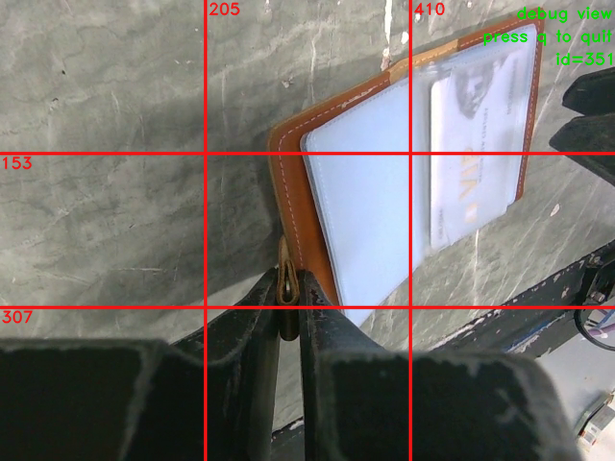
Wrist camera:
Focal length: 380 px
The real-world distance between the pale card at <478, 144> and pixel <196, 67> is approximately 13.1 centimeters.
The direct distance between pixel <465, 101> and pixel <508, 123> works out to 3.8 centimeters.
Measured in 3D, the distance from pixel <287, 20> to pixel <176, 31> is 3.6 centimeters.
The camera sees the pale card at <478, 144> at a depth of 17.7 centimeters.
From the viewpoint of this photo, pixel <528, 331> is 35.0 centimeters away.
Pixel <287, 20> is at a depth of 11.9 centimeters.
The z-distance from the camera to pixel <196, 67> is 11.2 centimeters.
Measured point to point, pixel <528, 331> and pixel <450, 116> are 28.0 centimeters apart.
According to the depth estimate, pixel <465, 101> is 16.0 centimeters from the camera.
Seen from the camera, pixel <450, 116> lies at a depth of 15.9 centimeters.
